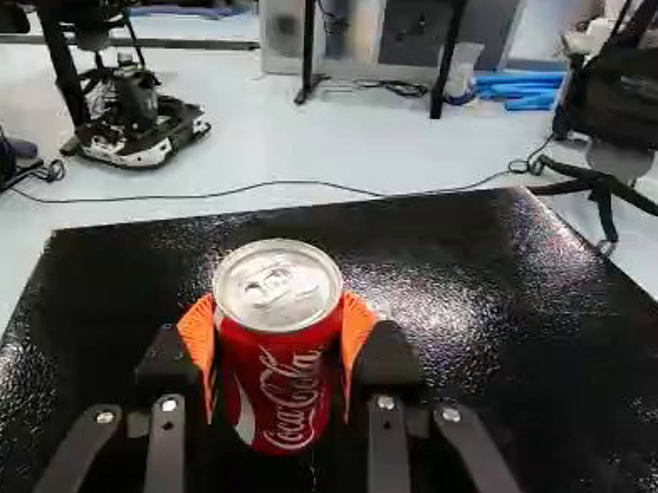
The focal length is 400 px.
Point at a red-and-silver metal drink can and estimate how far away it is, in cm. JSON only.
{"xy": [279, 289], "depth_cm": 16.9}
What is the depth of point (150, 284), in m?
0.309
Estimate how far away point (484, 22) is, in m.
2.586
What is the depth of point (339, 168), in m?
2.037
